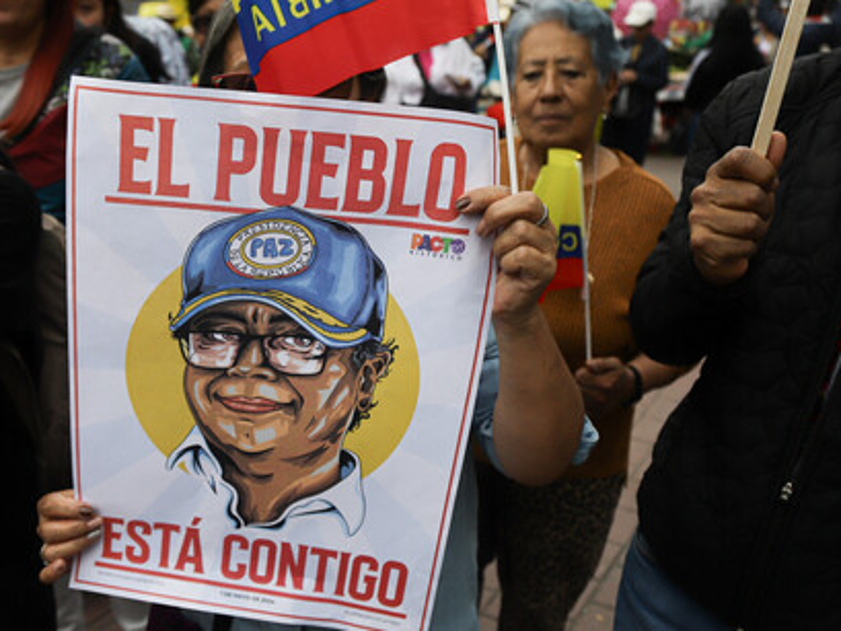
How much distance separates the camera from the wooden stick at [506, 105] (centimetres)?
84.8 cm

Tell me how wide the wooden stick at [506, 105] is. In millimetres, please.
8 mm

